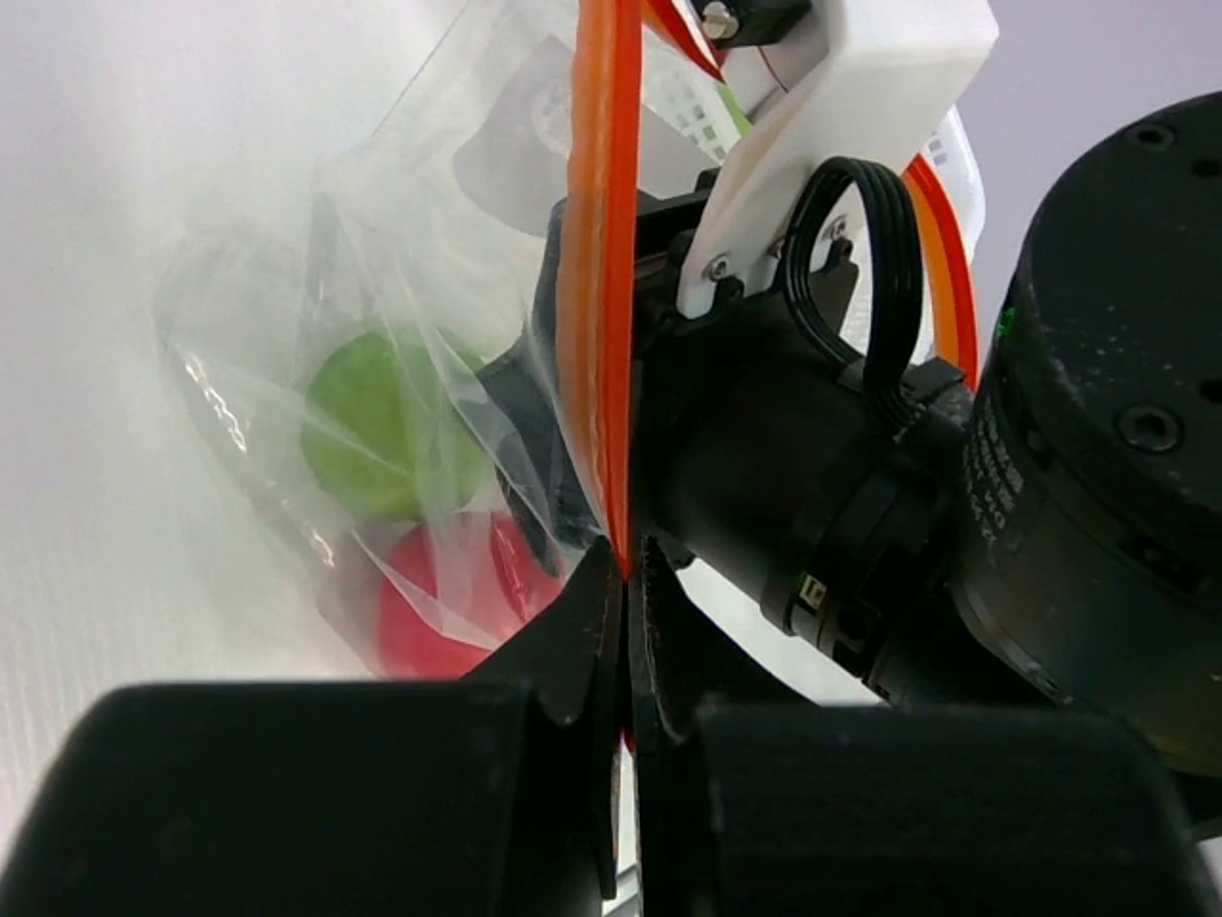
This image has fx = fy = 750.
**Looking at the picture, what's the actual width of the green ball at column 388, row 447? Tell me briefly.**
6.1 cm, roughly.

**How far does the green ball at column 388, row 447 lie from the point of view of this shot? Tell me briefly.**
30.3 cm or so.

